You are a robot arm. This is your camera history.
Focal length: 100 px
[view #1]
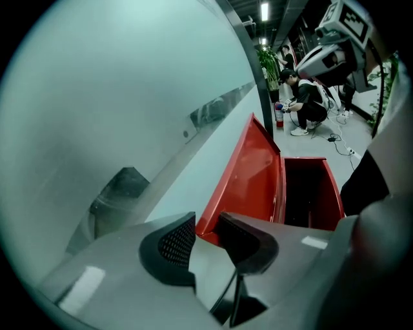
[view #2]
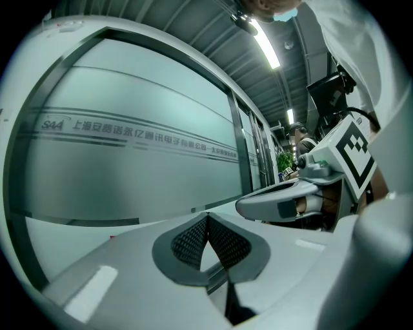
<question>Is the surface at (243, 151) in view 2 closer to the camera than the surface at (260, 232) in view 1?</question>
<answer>no</answer>
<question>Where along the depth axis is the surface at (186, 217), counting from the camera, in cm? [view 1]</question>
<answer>8.1</answer>
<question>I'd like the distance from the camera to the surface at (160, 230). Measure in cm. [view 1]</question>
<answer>5.5</answer>
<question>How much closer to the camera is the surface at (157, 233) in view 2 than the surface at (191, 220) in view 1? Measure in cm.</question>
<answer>2.4</answer>
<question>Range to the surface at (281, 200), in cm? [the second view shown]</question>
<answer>8.0</answer>
